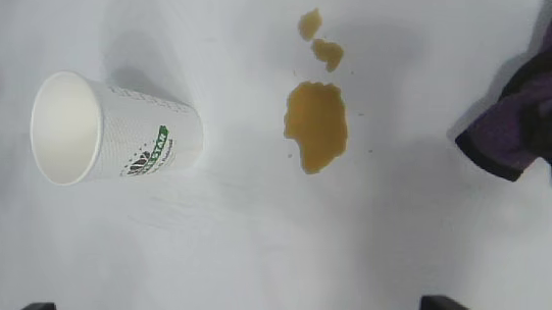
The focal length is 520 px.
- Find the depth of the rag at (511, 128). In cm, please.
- 25.9 cm
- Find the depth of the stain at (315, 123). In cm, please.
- 36.4 cm
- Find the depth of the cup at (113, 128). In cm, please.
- 33.5 cm
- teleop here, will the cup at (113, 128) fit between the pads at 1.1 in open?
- No
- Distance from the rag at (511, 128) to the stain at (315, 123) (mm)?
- 132 mm
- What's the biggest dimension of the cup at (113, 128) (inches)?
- 5.1 in
